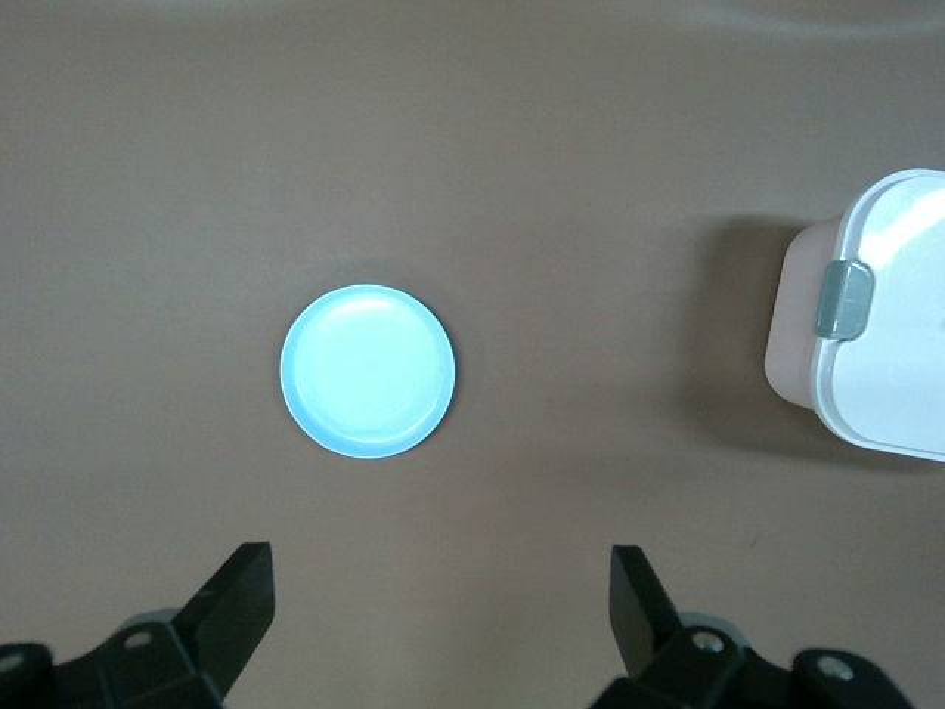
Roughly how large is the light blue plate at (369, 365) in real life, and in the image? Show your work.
Physical span ≈ 18.6 cm
Opposite edges: (367, 285), (367, 458)
Span in the image = 458 - 285 = 173 px
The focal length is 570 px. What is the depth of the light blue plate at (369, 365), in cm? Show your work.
Distance from the camera = focal length × physical span / span in the image = 570 × 18.6 / 173 = 61.3 cm
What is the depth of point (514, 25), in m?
0.60
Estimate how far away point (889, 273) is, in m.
0.47
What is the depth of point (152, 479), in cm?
63.3
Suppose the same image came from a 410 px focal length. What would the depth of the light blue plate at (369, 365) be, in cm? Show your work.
Distance from the camera = focal length × physical span / span in the image = 410 × 18.6 / 173 = 44.1 cm
